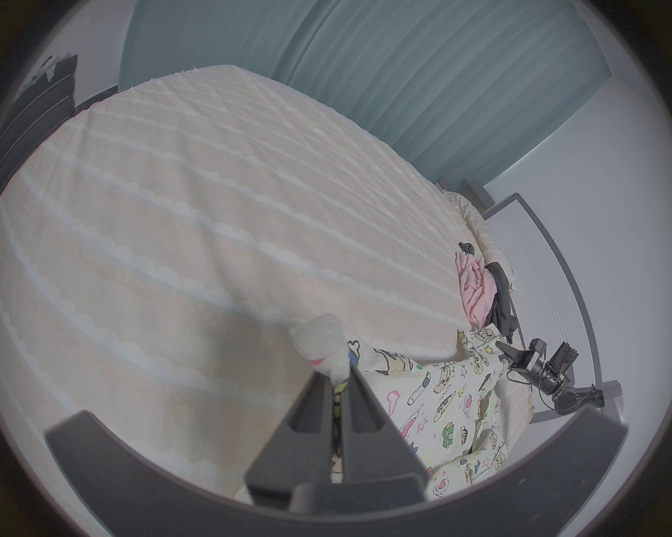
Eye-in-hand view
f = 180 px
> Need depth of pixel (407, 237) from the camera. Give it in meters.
about 0.417 meters
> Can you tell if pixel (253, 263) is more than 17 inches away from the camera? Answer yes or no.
no
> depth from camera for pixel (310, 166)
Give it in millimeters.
about 344 millimeters
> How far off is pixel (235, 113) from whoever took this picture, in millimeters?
about 313 millimeters
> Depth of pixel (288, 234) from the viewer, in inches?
about 9.3 inches
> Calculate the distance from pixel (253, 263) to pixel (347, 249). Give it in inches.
about 5.7 inches
